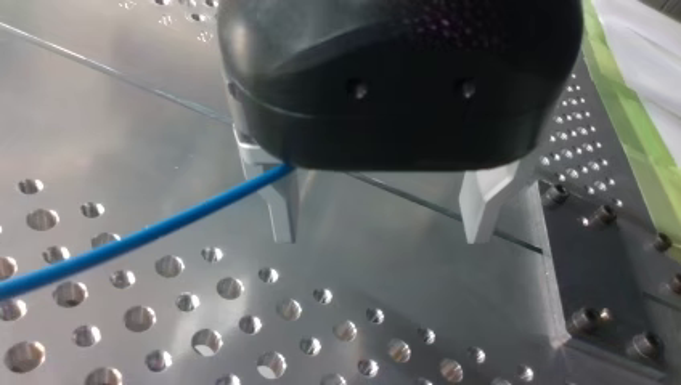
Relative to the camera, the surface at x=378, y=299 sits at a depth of 17.7 centimeters.
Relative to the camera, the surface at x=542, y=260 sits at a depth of 22.8 centimeters.
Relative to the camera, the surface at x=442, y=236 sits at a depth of 21.4 centimeters.
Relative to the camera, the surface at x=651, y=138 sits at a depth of 37.9 centimeters.
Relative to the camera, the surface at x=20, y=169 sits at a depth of 15.9 centimeters.
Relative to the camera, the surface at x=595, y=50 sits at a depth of 48.1 centimeters.
